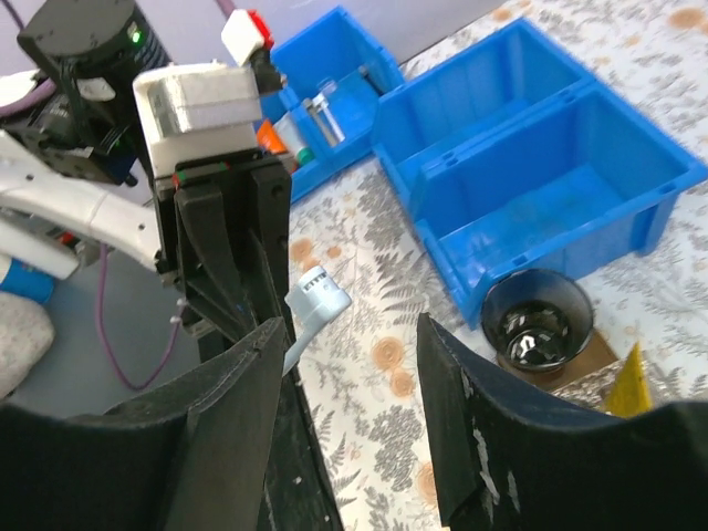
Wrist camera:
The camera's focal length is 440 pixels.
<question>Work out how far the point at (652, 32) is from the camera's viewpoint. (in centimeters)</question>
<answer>Roughly 58.2 centimeters from the viewpoint.</answer>
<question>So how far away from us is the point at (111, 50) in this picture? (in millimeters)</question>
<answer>221 millimeters or so.</answer>
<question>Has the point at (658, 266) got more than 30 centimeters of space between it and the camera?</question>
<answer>Yes.</answer>
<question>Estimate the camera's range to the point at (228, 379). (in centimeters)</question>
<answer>9.0 centimeters.</answer>
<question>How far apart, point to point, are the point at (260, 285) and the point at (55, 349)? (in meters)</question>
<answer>Just about 0.684 meters.</answer>
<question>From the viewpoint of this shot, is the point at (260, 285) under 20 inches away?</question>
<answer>Yes.</answer>
